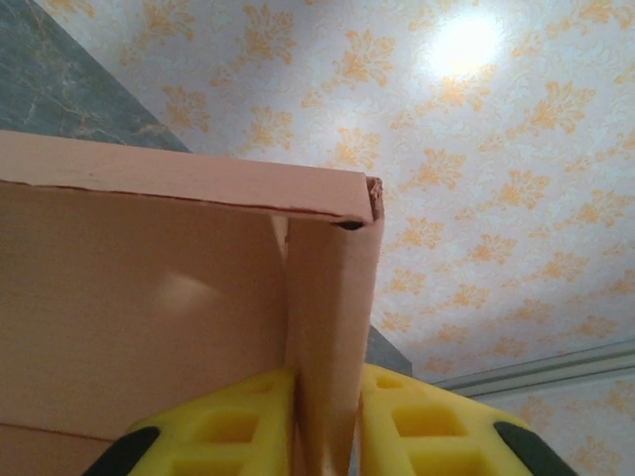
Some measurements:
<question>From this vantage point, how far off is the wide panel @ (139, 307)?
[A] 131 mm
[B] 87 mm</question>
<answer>[A]</answer>
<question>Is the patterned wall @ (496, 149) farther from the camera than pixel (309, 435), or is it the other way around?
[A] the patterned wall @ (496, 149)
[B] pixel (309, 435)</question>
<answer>[A]</answer>
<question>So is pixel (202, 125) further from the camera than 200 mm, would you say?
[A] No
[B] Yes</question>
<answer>[B]</answer>
